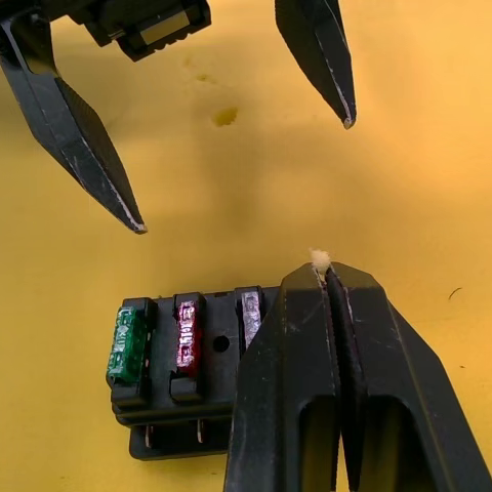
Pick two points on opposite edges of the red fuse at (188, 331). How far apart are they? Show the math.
Physical size ≈ 2.2 cm
Edge pixels: (188, 301), (188, 376)
Size in the image = 376 − 301 = 75 px
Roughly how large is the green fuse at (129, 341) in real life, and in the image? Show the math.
Physical size ≈ 2.1 cm
Edge pixels: (122, 381), (135, 310)
Size in the image = √((135 − 122)² + (381 − 310)²) = 72 px
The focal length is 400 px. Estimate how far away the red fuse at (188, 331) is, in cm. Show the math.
Depth = focal length × physical size / size in the image = 400 × 2.2 / 75 = 11.7 cm
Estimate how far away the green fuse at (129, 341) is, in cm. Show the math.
Depth = focal length × physical size / size in the image = 400 × 2.1 / 72 = 11.7 cm
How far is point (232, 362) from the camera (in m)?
0.117
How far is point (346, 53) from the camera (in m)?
0.130
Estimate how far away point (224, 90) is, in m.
0.206
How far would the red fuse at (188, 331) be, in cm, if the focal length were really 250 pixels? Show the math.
Depth = focal length × physical size / size in the image = 250 × 2.2 / 75 = 7.3 cm
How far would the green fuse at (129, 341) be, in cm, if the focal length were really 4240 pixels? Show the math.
Depth = focal length × physical size / size in the image = 4240 × 2.1 / 72 = 123.7 cm
